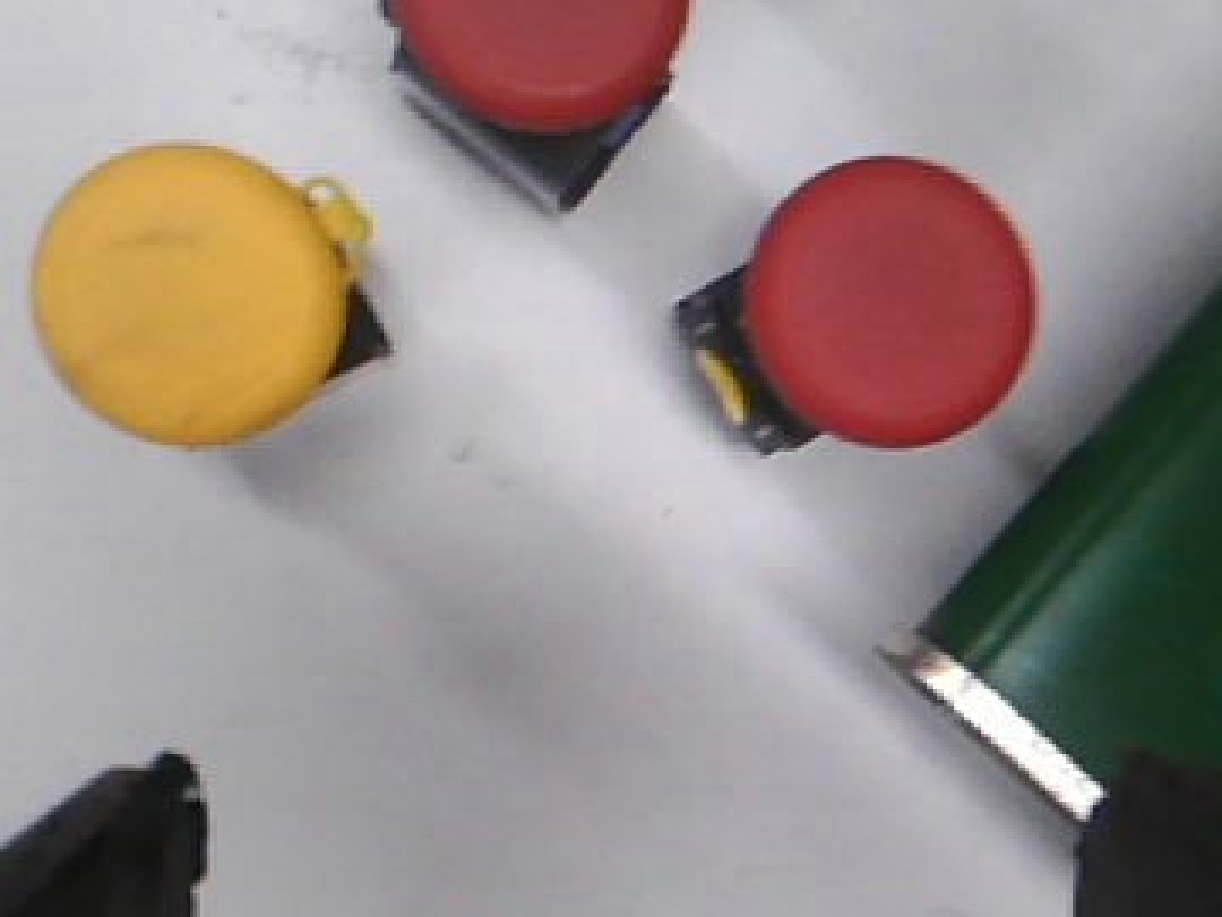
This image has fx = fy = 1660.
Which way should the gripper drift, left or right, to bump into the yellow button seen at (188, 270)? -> left
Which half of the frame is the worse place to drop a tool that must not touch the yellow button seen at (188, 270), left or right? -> left
